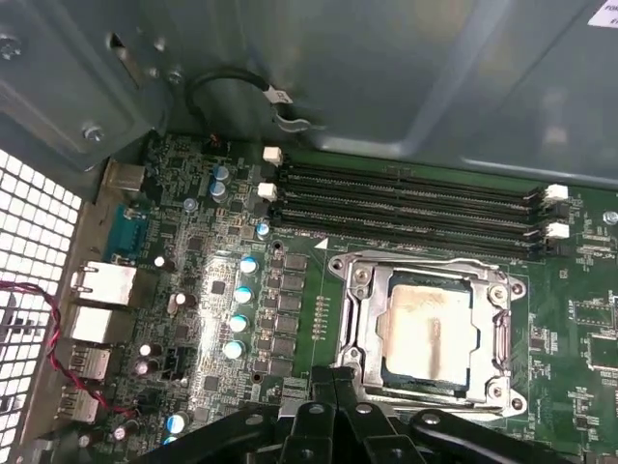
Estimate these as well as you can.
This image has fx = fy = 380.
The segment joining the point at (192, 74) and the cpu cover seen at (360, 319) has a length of 14 cm.
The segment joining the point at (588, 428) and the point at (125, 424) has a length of 22 cm.
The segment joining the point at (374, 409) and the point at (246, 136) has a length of 15 cm.
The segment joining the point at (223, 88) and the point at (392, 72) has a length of 7 cm.
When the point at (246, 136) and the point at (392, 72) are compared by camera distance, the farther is the point at (246, 136).
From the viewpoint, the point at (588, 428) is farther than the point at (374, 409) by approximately 7 cm.
